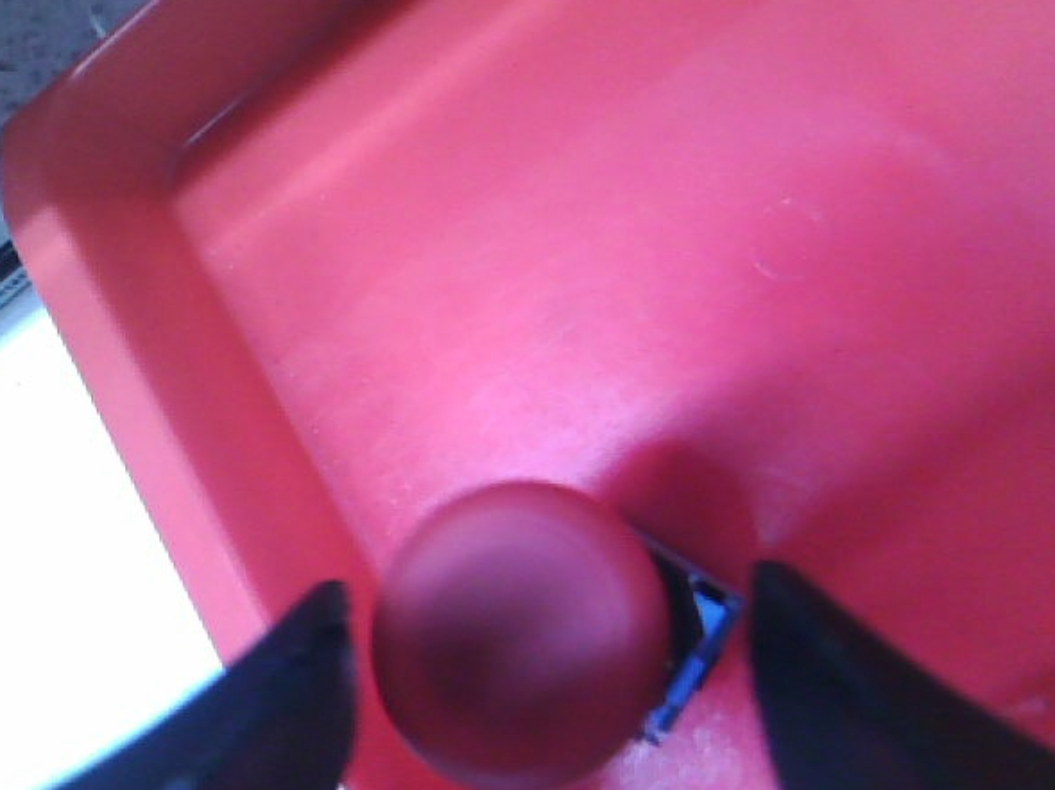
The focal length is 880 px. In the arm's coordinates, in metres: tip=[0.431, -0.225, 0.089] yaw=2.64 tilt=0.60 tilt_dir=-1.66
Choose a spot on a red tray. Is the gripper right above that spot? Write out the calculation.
Red tray: pixel (753, 266)
Where the gripper would land: (565, 640)
Error right in the picture ≈ 0.025 m
Error up in the picture ≈ 0.069 m
Picture right, in the arm's axes = (cos(yaw), sin(yaw)) = (cos(2.64), sin(2.64)) = (-0.877, 0.481)
Picture up, in the arm's axes = (-sin(yaw), cos(yaw)) = (-0.481, -0.877)
Move = error right × picture right + error up × picture up = 0.025 × (-0.877, 0.481) + 0.069 × (-0.481, -0.877) = (-0.055, -0.048) m
Target = tip + move = (0.431, -0.225) + (-0.055, -0.048) = (0.376, -0.273) m
Length of the move = √((-0.055)² + (-0.048)²) = 0.073 m
Lined up (within 0.02 m)? 0.073 ≥ 0.02, so no
